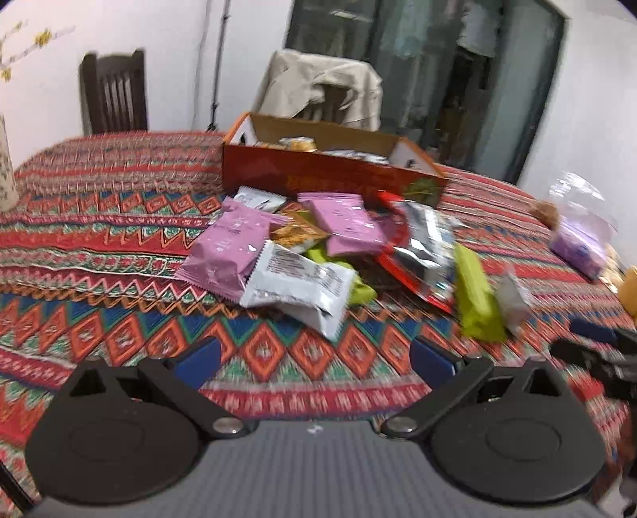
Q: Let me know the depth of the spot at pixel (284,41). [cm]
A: Estimated at 145.6cm.
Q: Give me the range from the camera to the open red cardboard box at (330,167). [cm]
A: About 37.0cm.
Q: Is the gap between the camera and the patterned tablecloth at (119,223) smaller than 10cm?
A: No.
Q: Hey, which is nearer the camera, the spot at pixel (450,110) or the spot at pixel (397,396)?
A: The spot at pixel (397,396), I think.
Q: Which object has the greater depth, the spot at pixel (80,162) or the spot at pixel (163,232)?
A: The spot at pixel (80,162) is deeper.
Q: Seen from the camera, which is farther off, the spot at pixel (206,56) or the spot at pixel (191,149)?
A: The spot at pixel (206,56) is farther.
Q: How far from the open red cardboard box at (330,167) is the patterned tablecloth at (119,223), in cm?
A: roughly 27.2cm
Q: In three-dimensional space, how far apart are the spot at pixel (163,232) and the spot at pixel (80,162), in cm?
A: The distance is about 34.9cm.
